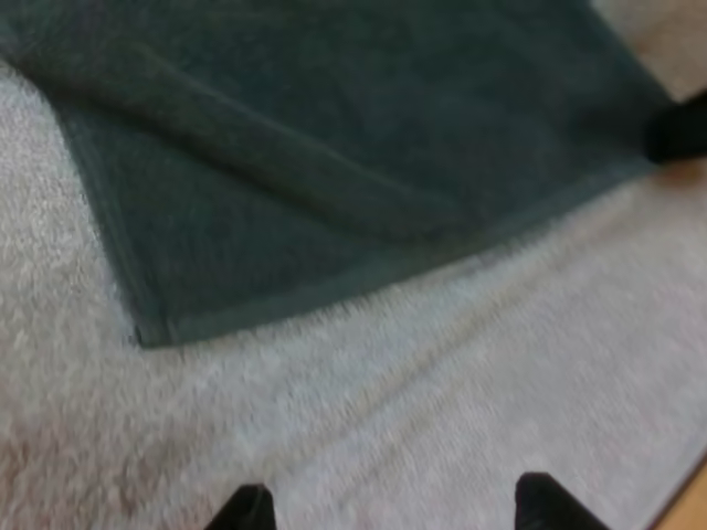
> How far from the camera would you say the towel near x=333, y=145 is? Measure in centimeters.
26.9 centimeters.
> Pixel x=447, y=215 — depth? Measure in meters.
0.286 meters.
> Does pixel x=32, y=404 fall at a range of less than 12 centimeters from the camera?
No.
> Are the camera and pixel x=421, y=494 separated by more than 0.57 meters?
No.
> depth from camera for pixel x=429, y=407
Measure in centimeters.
27.4 centimeters.
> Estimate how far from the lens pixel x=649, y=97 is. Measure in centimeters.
35.6 centimeters.
